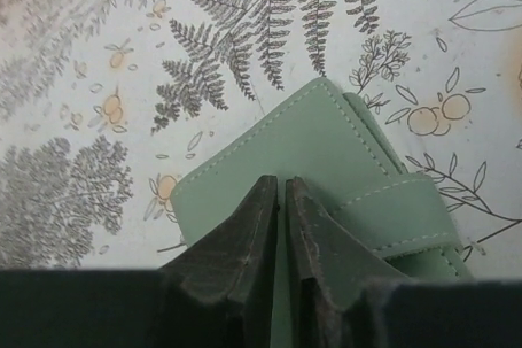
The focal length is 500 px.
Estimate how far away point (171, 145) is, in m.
0.205
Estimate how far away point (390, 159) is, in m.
0.147
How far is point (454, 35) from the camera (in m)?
0.154
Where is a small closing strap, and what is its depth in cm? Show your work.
Pixel: (394, 216)
Opposite edges: (388, 177), (398, 256)
Apparent size = sqrt((398 - 388)^2 + (256 - 177)^2) = 80 px
True size ≈ 2.1 cm
Distance from the camera = focal length * true size / apparent size = 500 * 2.1 / 80 = 13.1 cm
